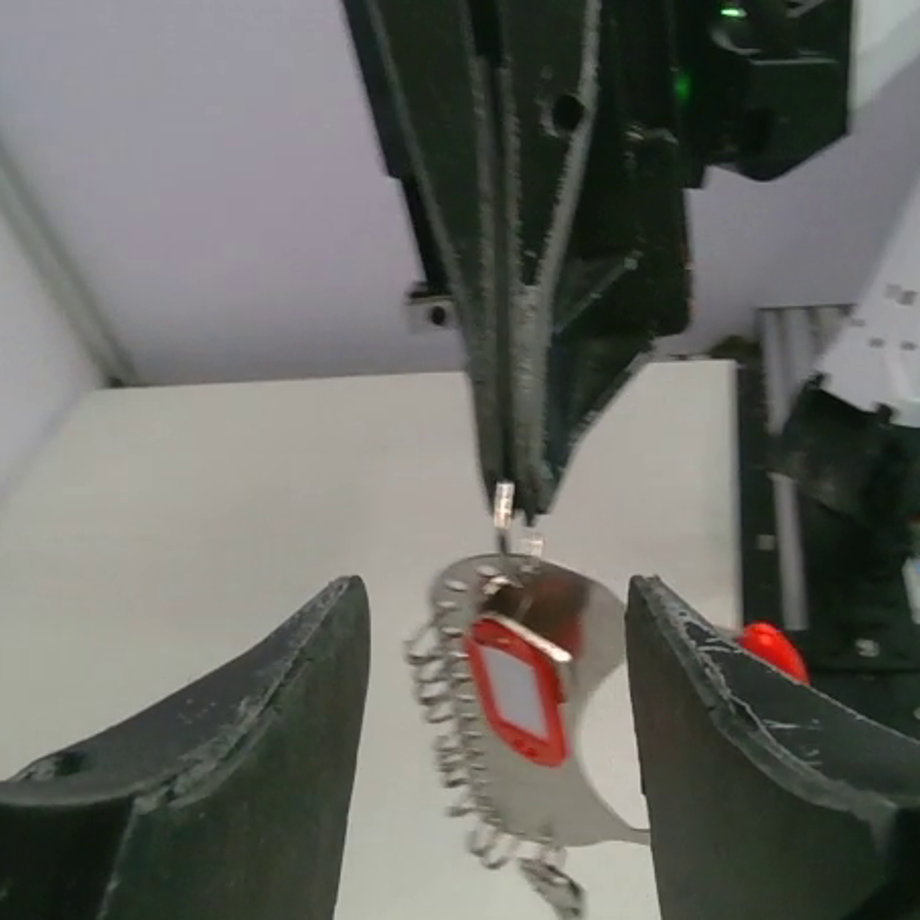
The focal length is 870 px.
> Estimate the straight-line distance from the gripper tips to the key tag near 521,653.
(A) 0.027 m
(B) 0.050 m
A
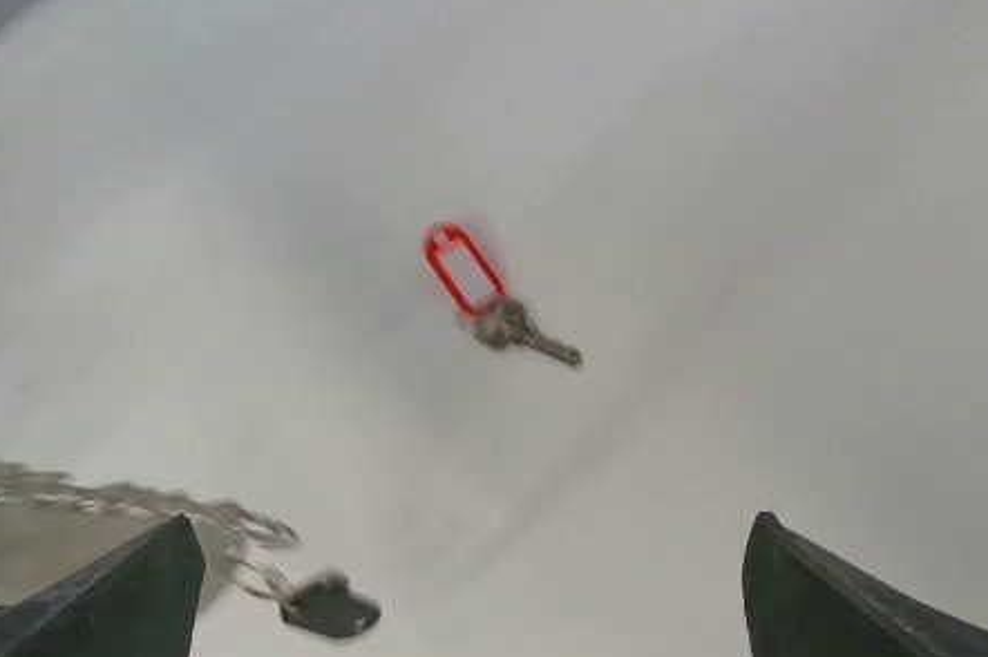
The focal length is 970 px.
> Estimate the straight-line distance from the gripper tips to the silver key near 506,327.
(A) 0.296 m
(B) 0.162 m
A
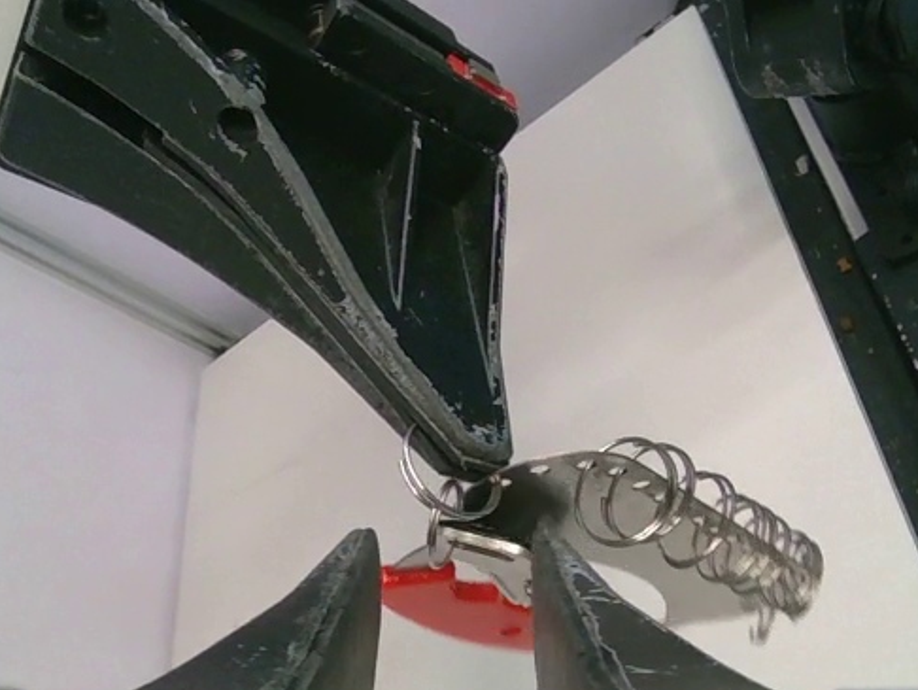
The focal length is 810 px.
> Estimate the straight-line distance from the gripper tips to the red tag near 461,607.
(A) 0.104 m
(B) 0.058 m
B
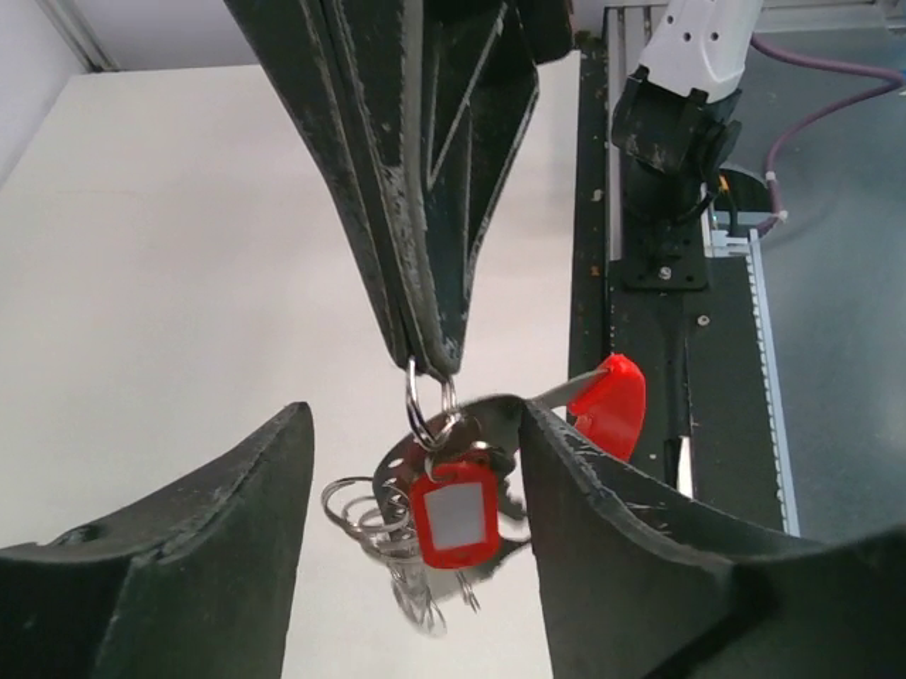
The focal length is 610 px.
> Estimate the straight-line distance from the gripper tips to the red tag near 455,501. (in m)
0.023 m
